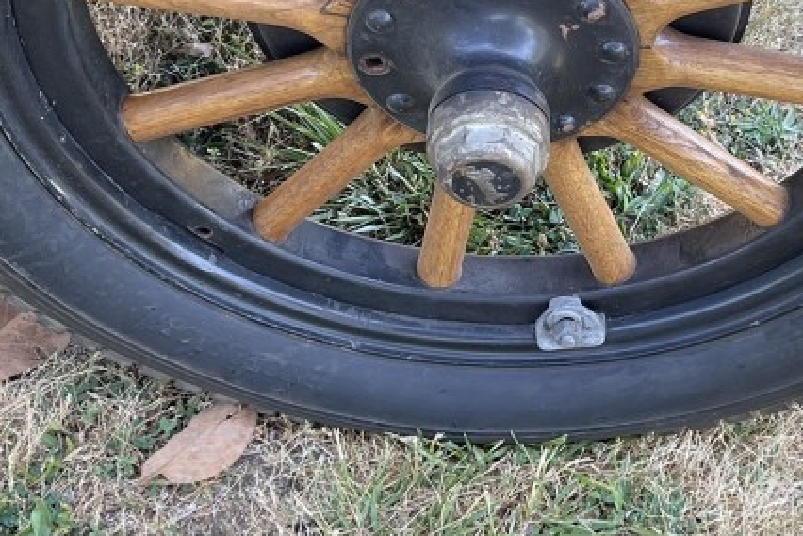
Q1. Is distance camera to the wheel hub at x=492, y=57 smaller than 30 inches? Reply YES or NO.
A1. NO

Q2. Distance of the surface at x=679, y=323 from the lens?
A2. About 141.7 centimetres.

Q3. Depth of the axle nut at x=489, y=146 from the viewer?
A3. The depth is 125.2 centimetres.

